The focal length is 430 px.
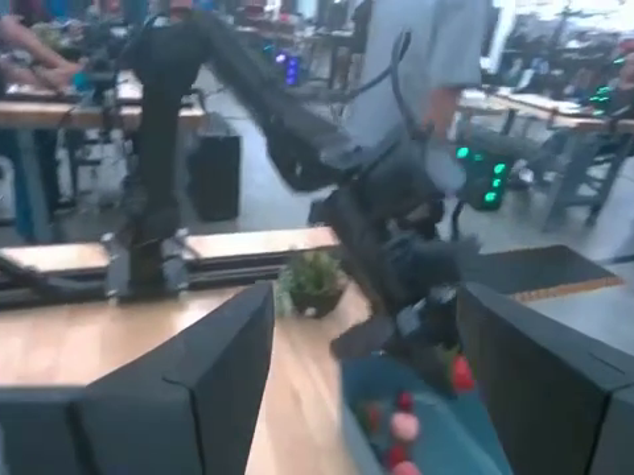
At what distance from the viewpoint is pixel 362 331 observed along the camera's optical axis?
0.347m

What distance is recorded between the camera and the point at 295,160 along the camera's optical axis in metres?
0.412

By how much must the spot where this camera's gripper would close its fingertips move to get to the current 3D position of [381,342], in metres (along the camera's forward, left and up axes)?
(0.231, -0.040, -0.065)

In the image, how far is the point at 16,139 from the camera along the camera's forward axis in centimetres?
169.2

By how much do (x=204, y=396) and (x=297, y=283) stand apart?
1.929ft

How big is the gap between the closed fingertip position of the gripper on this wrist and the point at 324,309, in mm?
583

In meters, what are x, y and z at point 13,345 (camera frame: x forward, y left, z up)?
(0.574, 0.409, -0.145)

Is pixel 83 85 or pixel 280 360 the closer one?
pixel 280 360

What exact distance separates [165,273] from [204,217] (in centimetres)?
203.7

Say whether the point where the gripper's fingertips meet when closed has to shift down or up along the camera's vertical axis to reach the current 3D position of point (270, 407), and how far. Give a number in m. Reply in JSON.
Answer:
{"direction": "down", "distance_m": 0.195}

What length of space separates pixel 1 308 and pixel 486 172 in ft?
11.138

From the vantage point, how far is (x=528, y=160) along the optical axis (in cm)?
327.6

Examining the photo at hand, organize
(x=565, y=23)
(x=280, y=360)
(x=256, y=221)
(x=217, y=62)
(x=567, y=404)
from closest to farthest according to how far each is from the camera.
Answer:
(x=567, y=404) < (x=217, y=62) < (x=280, y=360) < (x=256, y=221) < (x=565, y=23)

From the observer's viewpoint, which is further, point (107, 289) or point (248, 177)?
point (248, 177)

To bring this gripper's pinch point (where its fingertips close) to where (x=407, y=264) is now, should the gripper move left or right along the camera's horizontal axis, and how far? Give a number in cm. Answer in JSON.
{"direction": "right", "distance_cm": 6.9}

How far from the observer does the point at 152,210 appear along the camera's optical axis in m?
0.627

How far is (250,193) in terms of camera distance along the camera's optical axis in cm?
321.4

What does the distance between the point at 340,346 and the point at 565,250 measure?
3207 mm

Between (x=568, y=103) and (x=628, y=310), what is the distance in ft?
5.497

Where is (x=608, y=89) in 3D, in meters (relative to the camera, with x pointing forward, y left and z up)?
(3.221, -2.218, 1.131)

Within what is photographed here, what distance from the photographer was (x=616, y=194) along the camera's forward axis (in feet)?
13.355

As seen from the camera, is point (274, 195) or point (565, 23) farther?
point (565, 23)

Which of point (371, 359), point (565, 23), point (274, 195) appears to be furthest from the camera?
point (565, 23)

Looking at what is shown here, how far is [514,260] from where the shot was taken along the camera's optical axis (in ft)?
9.194

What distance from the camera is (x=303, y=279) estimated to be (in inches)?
25.53

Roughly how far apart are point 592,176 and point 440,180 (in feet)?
12.698

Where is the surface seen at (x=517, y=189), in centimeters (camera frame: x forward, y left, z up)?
(350.9, -164.7, 39.7)
